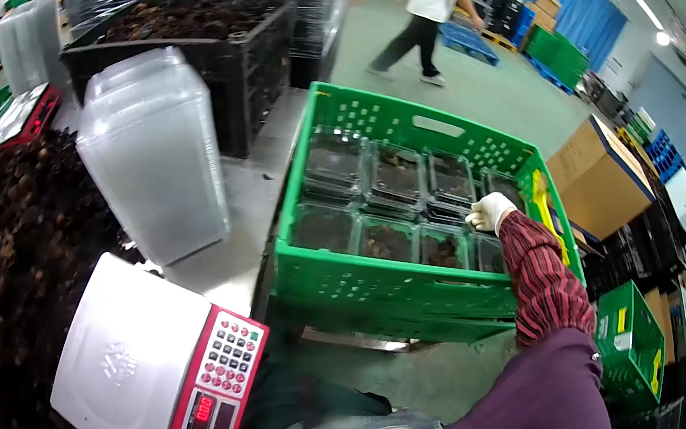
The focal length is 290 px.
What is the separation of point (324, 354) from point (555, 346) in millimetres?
1116

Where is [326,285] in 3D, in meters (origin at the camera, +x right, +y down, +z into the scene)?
(-0.026, 0.109, 0.439)

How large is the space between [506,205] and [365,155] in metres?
0.312

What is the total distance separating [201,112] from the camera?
1.041ft

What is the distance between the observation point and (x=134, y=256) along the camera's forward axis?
47.5 centimetres

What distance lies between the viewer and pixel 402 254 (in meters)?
0.591

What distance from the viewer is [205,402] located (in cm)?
32.3

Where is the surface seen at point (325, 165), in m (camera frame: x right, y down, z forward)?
(-0.035, -0.102, 0.599)

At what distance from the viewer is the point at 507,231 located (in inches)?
17.00

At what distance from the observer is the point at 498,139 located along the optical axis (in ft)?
2.214

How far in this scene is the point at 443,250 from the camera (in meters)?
0.626

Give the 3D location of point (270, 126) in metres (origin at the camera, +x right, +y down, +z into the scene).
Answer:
(-0.193, -0.235, 0.739)

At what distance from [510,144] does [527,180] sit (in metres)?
0.116

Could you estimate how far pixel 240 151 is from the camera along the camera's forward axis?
0.624 meters

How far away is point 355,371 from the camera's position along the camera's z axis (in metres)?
1.158

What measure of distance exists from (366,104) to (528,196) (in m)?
0.499
